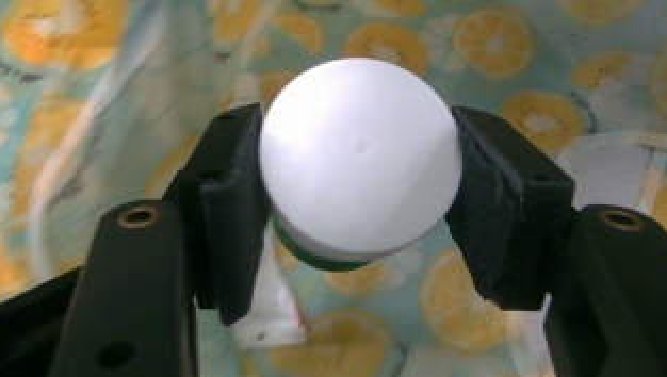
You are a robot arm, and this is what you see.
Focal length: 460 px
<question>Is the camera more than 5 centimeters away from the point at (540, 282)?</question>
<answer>yes</answer>
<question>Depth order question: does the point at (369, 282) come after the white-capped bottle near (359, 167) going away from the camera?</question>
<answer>yes</answer>
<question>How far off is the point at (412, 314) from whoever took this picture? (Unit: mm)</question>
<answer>218 millimeters</answer>
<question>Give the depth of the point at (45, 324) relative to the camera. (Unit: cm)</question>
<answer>6.5 centimeters</answer>
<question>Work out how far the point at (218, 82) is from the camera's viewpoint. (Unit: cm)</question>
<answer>25.5 centimeters</answer>
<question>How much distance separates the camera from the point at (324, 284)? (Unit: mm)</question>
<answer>220 millimeters</answer>
